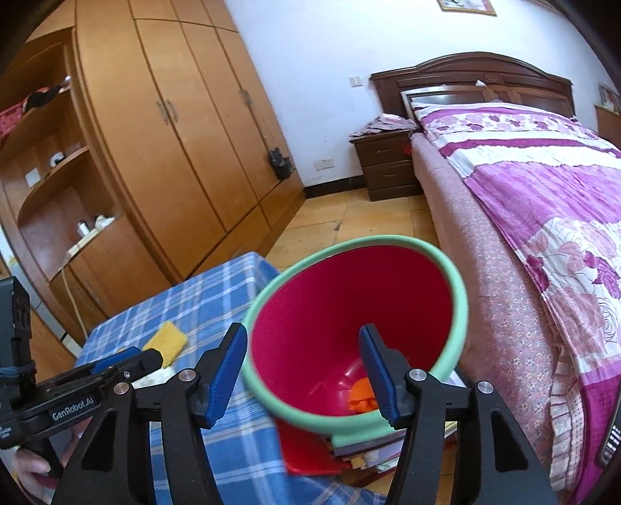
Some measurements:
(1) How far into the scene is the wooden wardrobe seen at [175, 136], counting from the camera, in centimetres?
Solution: 93.7 centimetres.
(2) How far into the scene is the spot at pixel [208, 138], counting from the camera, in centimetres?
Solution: 114.6 centimetres.
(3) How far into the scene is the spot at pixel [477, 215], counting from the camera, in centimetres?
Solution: 47.9 centimetres.
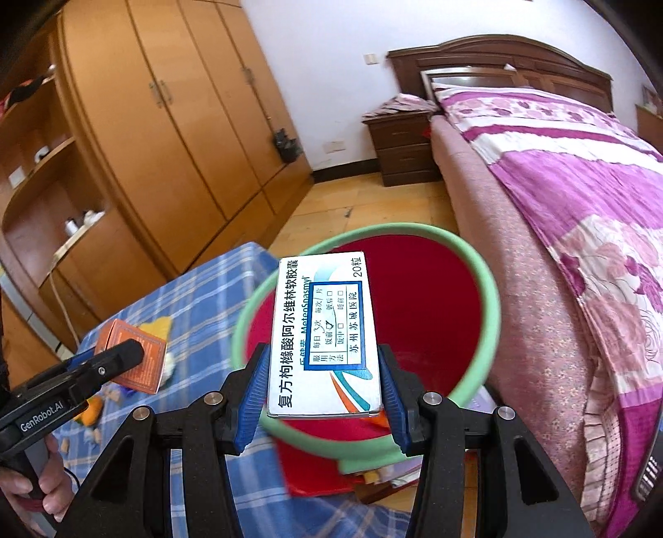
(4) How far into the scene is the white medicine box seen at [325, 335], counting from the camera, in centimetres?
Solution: 11.5 centimetres.
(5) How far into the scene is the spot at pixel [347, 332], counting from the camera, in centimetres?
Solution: 11.5 centimetres.
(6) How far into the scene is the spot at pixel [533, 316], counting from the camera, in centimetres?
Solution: 27.7 centimetres.
